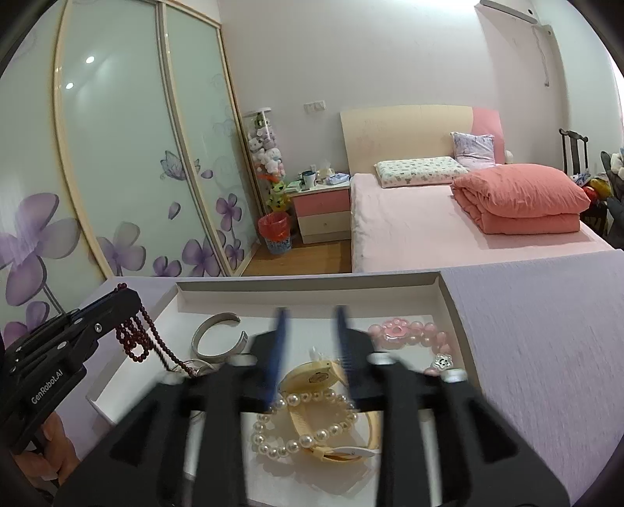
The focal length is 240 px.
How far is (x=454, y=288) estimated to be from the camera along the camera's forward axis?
235 mm

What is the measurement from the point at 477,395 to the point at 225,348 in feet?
0.739

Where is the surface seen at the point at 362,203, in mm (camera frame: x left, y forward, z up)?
(-302, 1389, 297)

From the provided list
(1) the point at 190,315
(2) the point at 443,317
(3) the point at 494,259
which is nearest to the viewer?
(2) the point at 443,317

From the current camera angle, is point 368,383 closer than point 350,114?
Yes

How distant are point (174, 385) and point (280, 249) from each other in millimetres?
1919

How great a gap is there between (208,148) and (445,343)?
1.771 meters

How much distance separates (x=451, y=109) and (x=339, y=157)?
1114 mm

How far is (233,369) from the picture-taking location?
0.243 ft

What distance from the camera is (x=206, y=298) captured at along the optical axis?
0.944 feet

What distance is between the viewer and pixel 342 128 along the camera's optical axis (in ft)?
6.037

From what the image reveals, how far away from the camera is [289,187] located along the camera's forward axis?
1.953 metres

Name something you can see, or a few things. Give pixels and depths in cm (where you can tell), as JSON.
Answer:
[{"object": "pink beaded bracelet", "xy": [413, 332]}, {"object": "cream watch", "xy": [312, 380], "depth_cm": 14.8}, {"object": "lilac tabletop", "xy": [527, 332]}, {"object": "shallow white cardboard tray", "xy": [312, 289], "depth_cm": 25.3}, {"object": "plain silver bangle", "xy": [218, 337]}]

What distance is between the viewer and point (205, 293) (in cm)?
28.8

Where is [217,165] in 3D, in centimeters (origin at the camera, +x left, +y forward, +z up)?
(69.1, 160.3, 64.5)

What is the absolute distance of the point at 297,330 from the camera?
231 mm

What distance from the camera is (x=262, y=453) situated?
12.0cm

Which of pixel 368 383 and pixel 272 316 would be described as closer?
pixel 368 383
